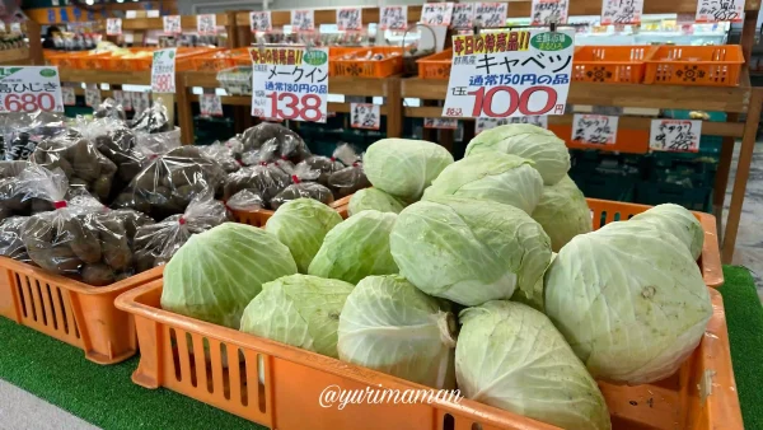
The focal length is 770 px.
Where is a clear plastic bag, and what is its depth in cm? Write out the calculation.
Location: (176, 230)
Edge pixels: (135, 258), (221, 202)
Size in pixels = sqrt((221 - 135)^2 + (258 - 202)^2) = 103 px
Physical size ≈ 18.0 cm
Depth = focal length * physical size / size in pixels = 770 * 18.0 / 103 = 134.6 cm
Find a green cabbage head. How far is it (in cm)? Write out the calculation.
Location: (628, 302)
Edge pixels: (567, 243), (686, 358)
Size in pixels = sqrt((686 - 567)^2 + (358 - 243)^2) = 165 px
Physical size ≈ 19.4 cm
Depth = focal length * physical size / size in pixels = 770 * 19.4 / 165 = 90.5 cm
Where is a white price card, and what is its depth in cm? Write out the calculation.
Location: (510, 74)
Edge pixels: (448, 87), (571, 61)
Size in pixels = sqrt((571 - 448)^2 + (87 - 61)^2) = 126 px
Physical size ≈ 25.7 cm
Depth = focal length * physical size / size in pixels = 770 * 25.7 / 126 = 157.1 cm
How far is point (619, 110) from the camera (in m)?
2.01
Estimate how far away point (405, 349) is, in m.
0.92
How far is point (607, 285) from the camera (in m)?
0.90
